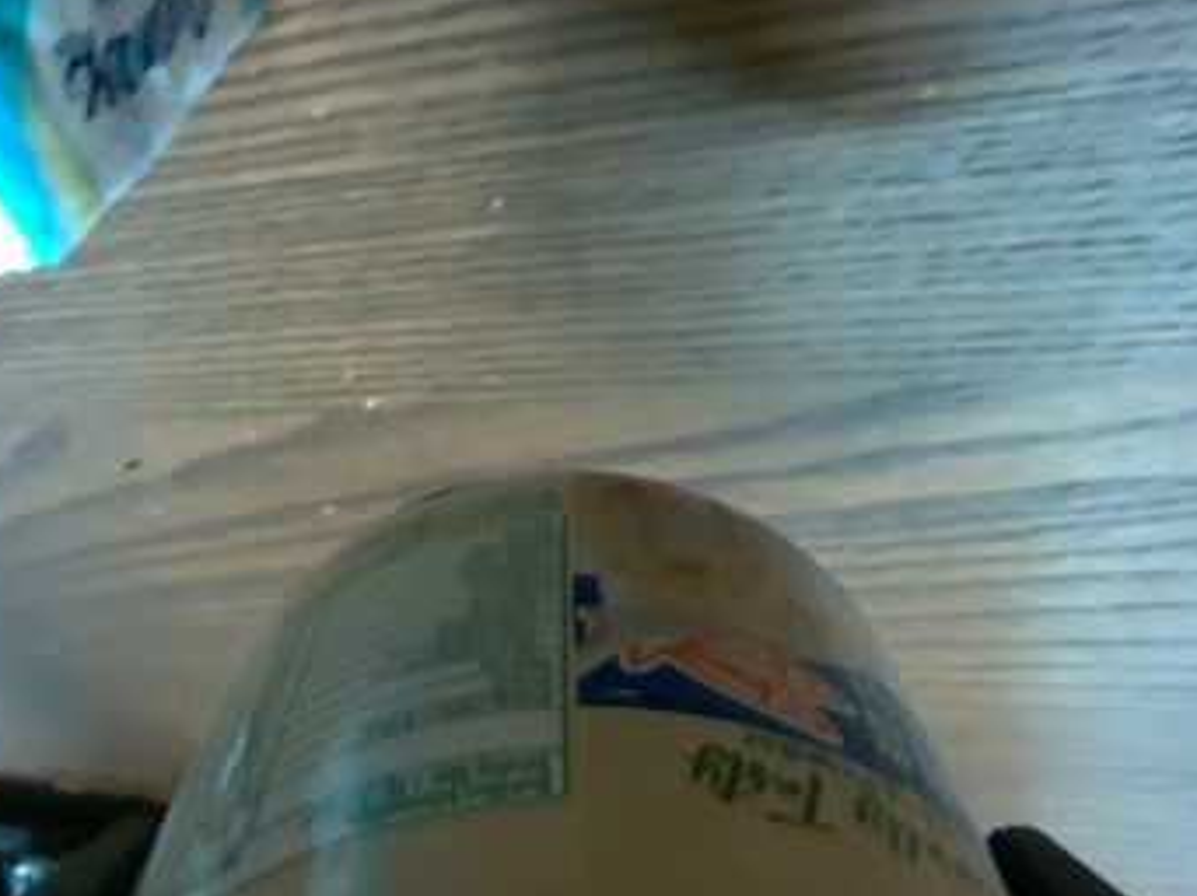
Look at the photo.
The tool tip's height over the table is 3 in.
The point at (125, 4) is 1 in above the table.
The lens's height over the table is 5 in.
